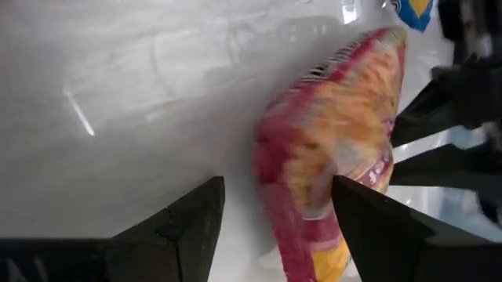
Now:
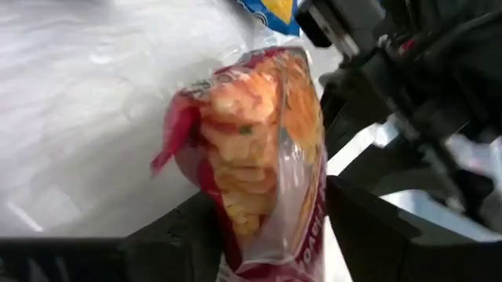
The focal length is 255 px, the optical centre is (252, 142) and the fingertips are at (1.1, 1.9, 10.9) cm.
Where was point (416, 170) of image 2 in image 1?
[484, 174]
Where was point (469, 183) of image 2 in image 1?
out of view
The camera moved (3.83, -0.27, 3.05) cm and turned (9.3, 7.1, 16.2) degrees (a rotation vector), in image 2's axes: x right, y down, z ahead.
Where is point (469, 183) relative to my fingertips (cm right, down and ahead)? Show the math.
In image 1: out of view, so can't triangulate
Estimated depth ~ 14.8 cm
Right of the camera ~ 12.8 cm
Down from the camera ~ 2.4 cm
Offset = (right, down, depth) - fingertips = (12.8, 2.4, 14.8) - (1.1, 1.9, 10.9) = (11.7, 0.5, 3.9) cm
Between the fingers? no
